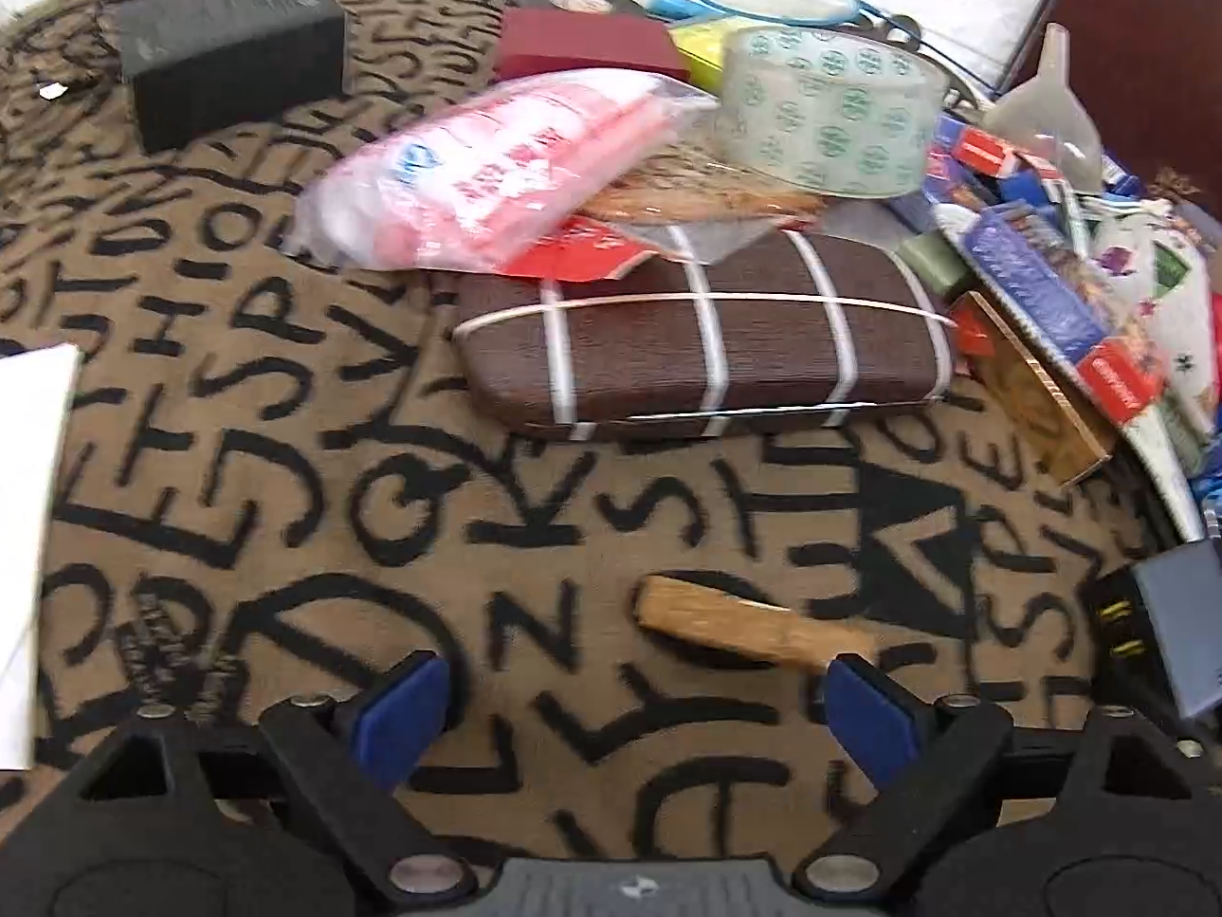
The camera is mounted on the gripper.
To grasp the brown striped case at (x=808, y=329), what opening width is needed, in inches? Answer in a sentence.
From the image, the width of the brown striped case at (x=808, y=329) is estimated at 1.6 inches.
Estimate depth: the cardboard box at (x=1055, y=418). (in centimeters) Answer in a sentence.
The range from the camera to the cardboard box at (x=1055, y=418) is 19.9 centimeters.
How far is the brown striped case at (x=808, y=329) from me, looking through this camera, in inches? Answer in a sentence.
The brown striped case at (x=808, y=329) sits 6.4 inches from the camera.
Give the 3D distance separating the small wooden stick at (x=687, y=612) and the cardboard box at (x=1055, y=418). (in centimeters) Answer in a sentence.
Measured in 3D, the distance from the small wooden stick at (x=687, y=612) to the cardboard box at (x=1055, y=418) is 14.3 centimeters.
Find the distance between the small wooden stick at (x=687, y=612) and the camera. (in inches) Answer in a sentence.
The distance from the camera to the small wooden stick at (x=687, y=612) is 5.8 inches.
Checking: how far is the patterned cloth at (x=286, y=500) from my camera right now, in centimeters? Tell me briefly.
The depth of the patterned cloth at (x=286, y=500) is 14.5 centimeters.
